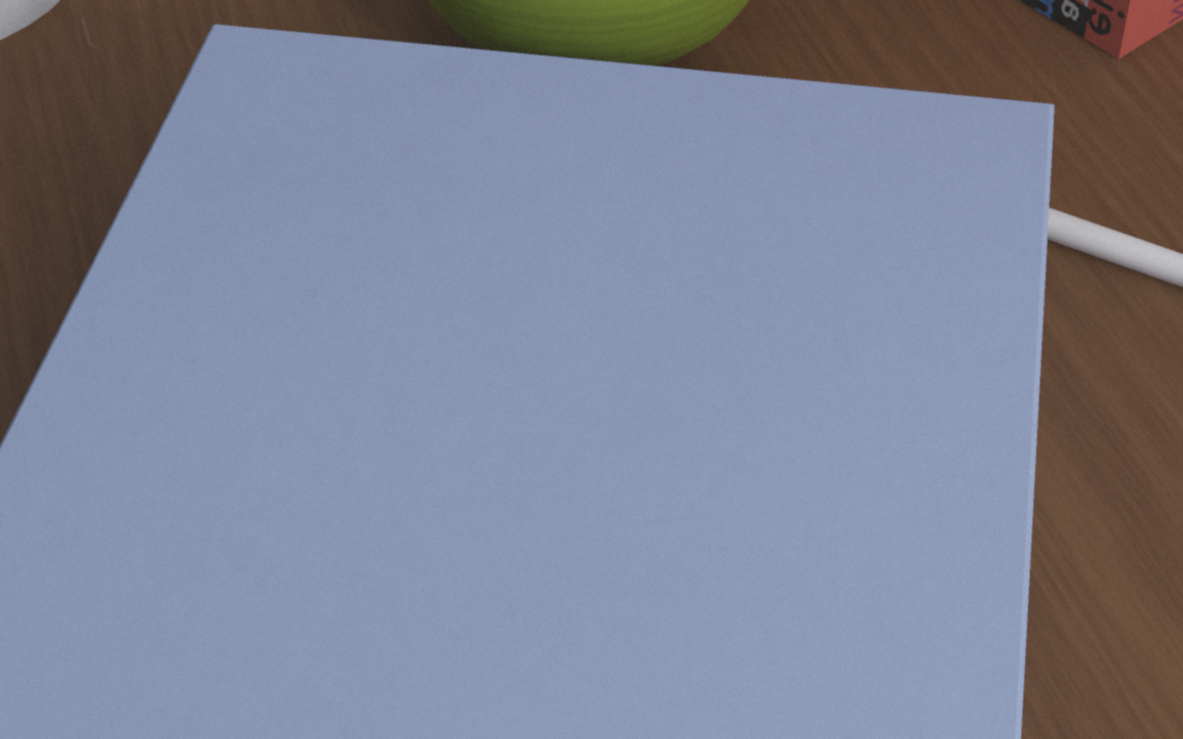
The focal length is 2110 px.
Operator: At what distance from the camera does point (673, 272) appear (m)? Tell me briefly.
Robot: Point (673, 272) lies at roughly 0.323 m from the camera.
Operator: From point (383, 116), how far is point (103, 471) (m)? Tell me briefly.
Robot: The vector from point (383, 116) to point (103, 471) has a length of 0.085 m.
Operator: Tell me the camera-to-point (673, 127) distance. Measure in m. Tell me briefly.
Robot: In camera coordinates, point (673, 127) has a depth of 0.347 m.
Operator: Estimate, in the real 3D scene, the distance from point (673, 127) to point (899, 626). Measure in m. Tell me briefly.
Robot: The distance of point (673, 127) from point (899, 626) is about 0.106 m.
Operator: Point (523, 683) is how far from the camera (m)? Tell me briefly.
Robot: The estimated depth of point (523, 683) from the camera is 0.271 m.
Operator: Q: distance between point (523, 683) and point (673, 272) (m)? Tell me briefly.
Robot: The Euclidean distance from point (523, 683) to point (673, 272) measures 0.079 m.
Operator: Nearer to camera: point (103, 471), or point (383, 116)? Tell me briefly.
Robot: Of point (103, 471) and point (383, 116), the one in front from the camera's view is point (103, 471).
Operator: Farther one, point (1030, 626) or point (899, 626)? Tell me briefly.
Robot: As for point (1030, 626) and point (899, 626), the farther away is point (1030, 626).
